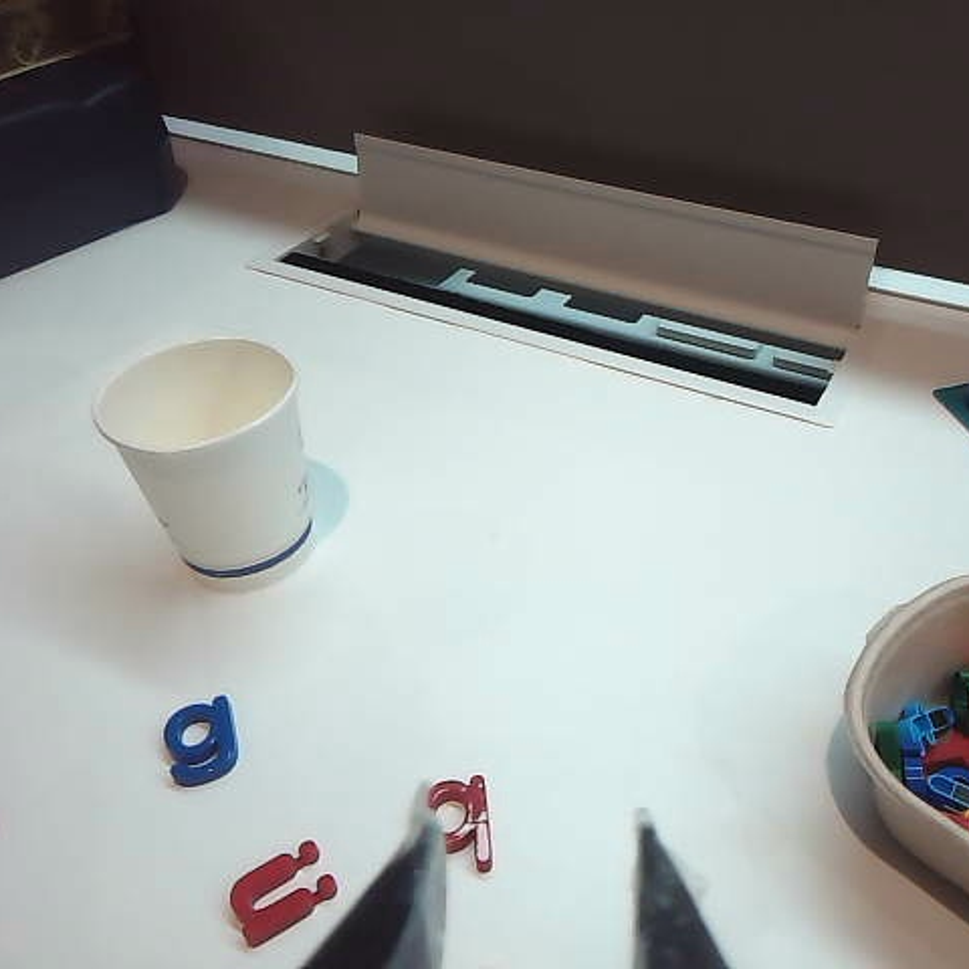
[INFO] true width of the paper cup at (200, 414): 6.3 centimeters
